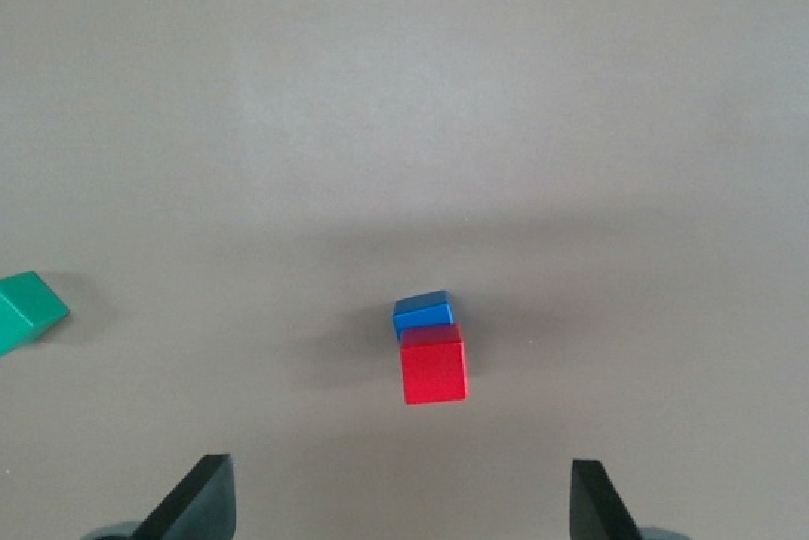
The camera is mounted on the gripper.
Input: If this photo were flipped top-to-bottom, would the green cube @ (18, 307) be to the right or left of the red block @ (430, 349)?
Output: left
Input: If the image were rotated 180 degrees in its own plane, which side of the green cube @ (18, 307) would the red block @ (430, 349) be on, left or right?
Output: left
